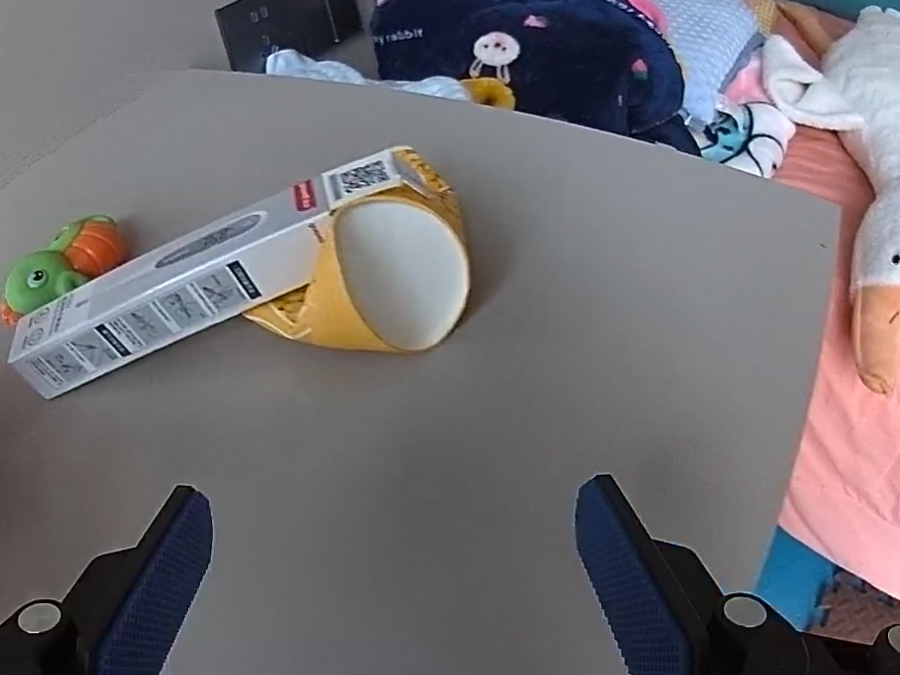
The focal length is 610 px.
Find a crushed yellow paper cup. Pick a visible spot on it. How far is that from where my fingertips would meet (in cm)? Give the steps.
Where the fingertips would meet: pixel (398, 503), depth ≈ 12.9 cm
Crushed yellow paper cup: pixel (390, 279), depth ≈ 19.8 cm
Forward = object depth - fingertip depth = 19.8 - 12.9 = 6.9 cm
Right of the fingertips ≈ -0.2 cm
Down from the fingertips ≈ -5.4 cm
Distance = sqrt(forward^2 + right^2 + down^2) = sqrt(6.9^2 + (-0.2)^2 + (-5.4)^2) = 8.8 cm
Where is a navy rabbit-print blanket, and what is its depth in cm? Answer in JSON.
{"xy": [578, 58], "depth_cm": 43.8}
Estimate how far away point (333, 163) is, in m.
0.308
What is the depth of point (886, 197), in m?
0.520
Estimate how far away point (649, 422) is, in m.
0.175
